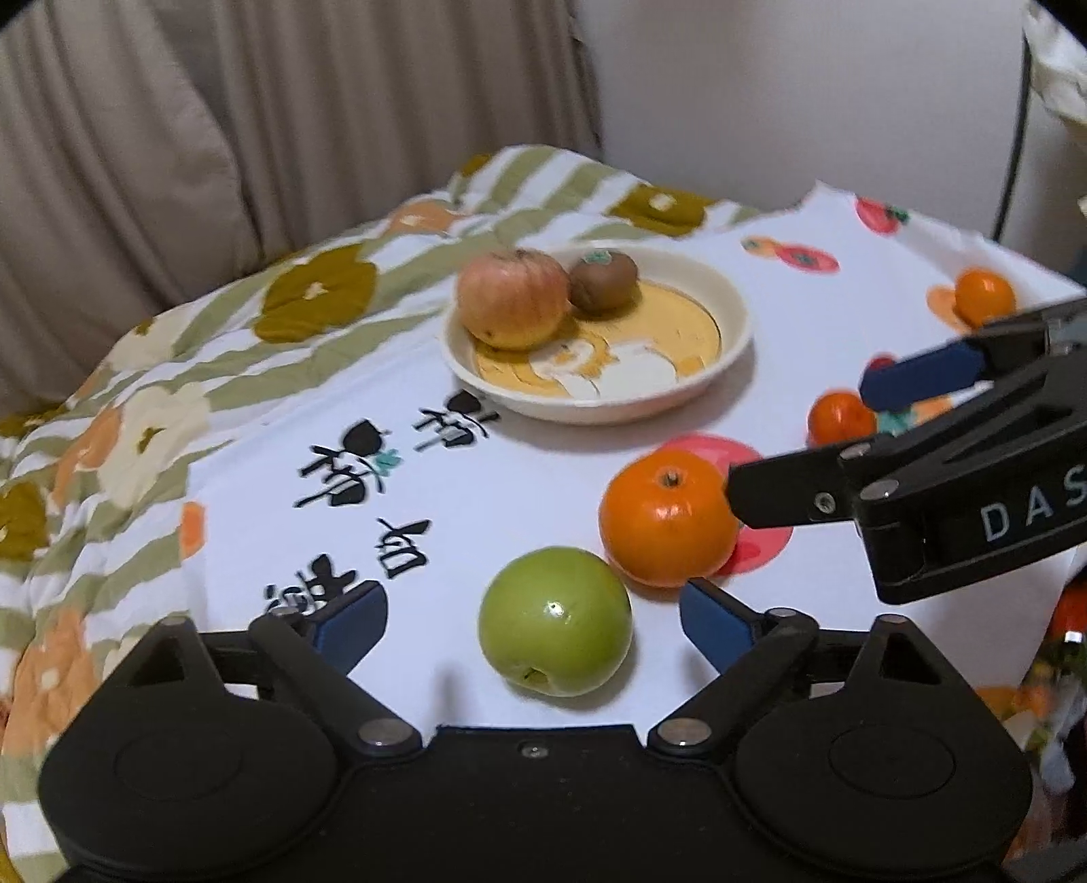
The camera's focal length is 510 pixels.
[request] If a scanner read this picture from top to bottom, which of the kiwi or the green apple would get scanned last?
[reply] the green apple
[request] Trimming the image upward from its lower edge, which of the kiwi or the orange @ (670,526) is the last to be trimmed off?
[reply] the kiwi
